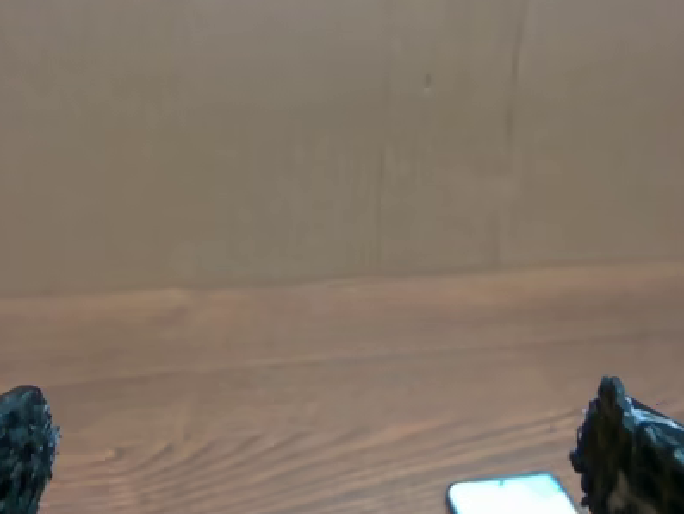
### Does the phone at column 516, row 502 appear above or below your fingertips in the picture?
The phone at column 516, row 502 appears below the fingertips in the picture.

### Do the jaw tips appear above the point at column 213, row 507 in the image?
Yes.

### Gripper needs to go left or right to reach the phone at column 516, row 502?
Right for the phone at column 516, row 502.

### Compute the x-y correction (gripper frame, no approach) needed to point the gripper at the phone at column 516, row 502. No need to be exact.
Go 0.12 m to the right and 0.24 m down.

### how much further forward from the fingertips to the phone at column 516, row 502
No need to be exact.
Still 0.16 m.

